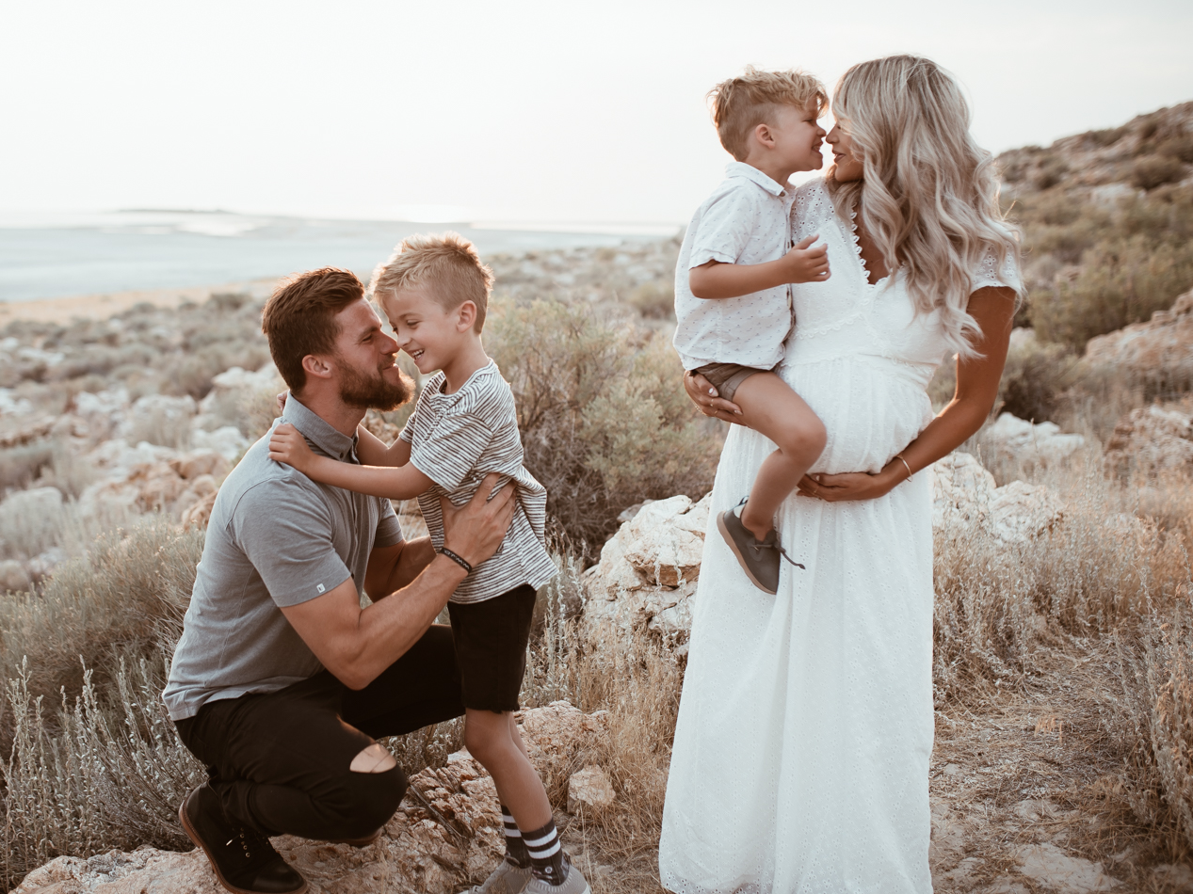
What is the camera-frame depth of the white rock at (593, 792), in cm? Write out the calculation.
Edge pixels: (591, 764), (591, 809)
Real size across the line of sight ≈ 16.3 cm
Size in the image = 809 − 764 = 45 px
Focal length ≈ 830 px
Depth = focal length × real size / size in the image = 830 × 16.3 / 45 = 300.6 cm
